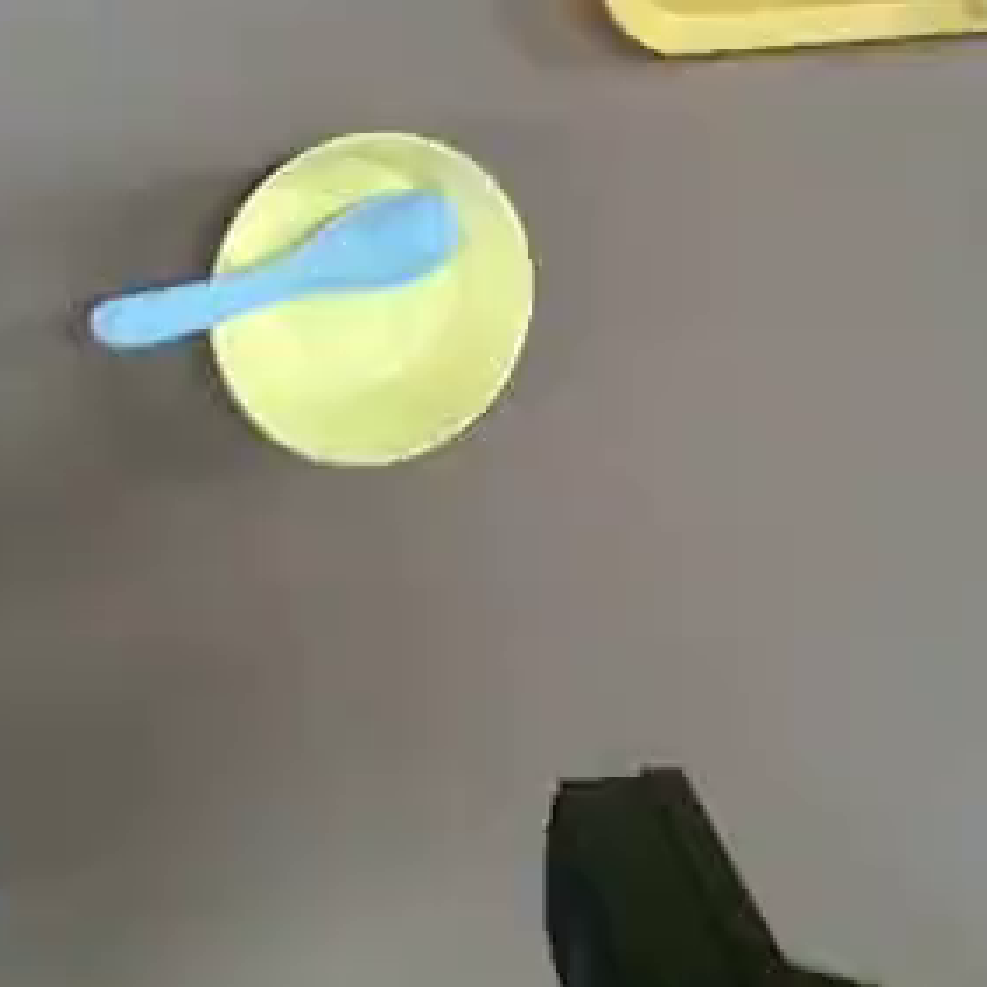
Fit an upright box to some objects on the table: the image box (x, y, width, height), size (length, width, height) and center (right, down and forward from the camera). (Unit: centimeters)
- yellow bowl: [210, 133, 326, 333], [11.8, 11.0, 3.9], [-4.7, -7.5, 49.4] cm

